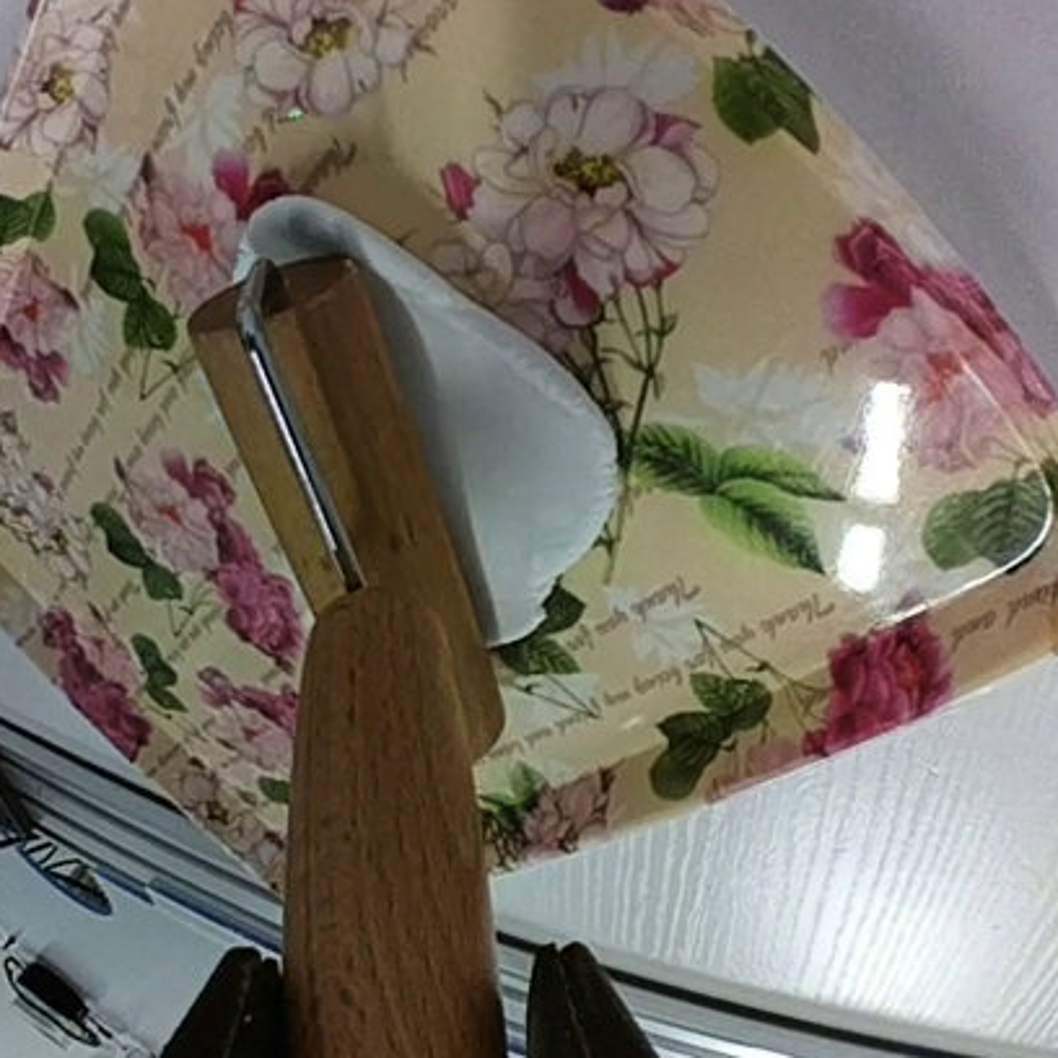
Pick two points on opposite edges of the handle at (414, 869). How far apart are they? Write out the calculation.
Physical span ≈ 2.3 cm
Endpoints: (289, 869), (483, 869)
Apparent span = 483 - 289 = 194 px
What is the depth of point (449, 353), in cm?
14.9
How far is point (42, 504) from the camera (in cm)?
26.6
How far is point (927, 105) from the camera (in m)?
0.102
